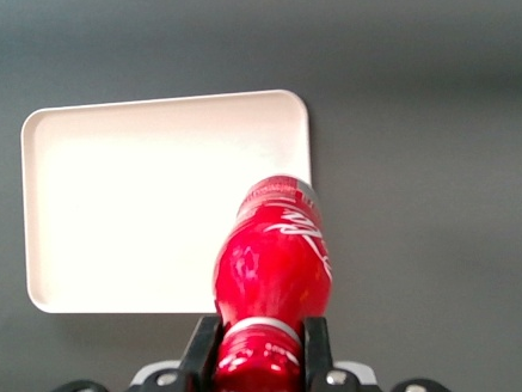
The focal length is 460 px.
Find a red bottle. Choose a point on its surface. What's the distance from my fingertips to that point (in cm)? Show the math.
Where the fingertips would meet: at (257, 343), depth ≈ 15.5 cm
Red bottle: at (274, 270), depth ≈ 15.3 cm
Ahead = object depth - fingertip depth = 15.3 - 15.5 = -0.2 cm
Right of the fingertips ≈ 0.6 cm
Down from the fingertips ≈ -2.5 cm
Total distance = √(ahead² + right² + down²) = √((-0.2)² + 0.6² + (-2.5)²) = 2.6 cm
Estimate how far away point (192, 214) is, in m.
0.566
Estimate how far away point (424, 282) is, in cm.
53.3
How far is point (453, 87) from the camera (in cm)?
52.9
